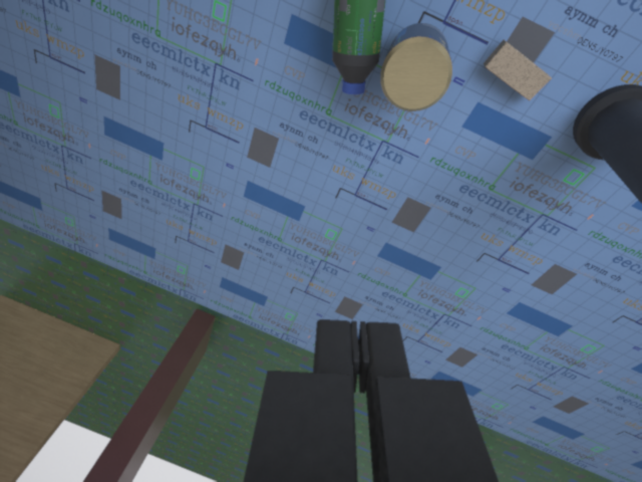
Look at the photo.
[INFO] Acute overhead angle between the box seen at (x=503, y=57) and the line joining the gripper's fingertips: 29 deg
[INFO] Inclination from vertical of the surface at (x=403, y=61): 90 deg
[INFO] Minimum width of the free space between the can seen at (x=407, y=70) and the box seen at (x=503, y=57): 0.044 m
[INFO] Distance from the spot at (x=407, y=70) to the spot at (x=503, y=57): 0.139 m
